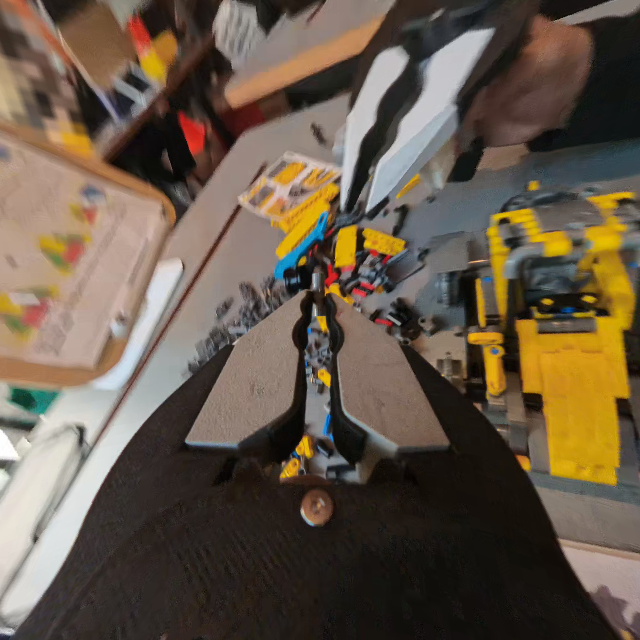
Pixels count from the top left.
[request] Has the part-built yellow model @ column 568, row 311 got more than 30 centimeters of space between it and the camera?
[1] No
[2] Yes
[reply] 1
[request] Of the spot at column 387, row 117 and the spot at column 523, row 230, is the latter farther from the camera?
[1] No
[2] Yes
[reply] 1
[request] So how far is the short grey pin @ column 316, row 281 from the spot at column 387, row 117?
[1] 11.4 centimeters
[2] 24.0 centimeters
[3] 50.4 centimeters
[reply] 1
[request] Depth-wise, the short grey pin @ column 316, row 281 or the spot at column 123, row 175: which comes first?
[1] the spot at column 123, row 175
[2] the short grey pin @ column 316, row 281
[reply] 2
